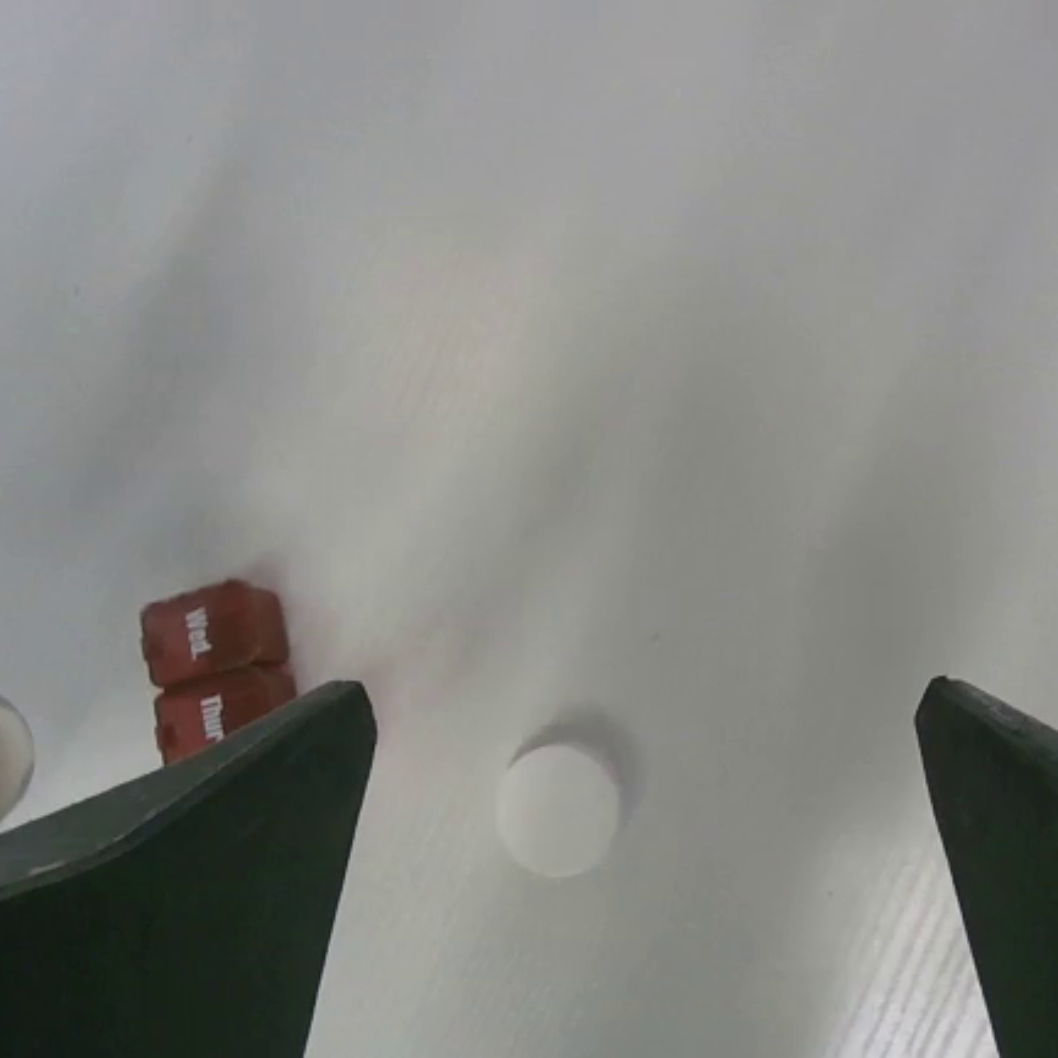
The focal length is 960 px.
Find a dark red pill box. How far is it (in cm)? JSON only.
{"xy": [224, 625], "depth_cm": 30.0}
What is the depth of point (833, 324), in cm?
29.7
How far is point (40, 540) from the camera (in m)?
0.342
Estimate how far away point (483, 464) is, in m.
0.313
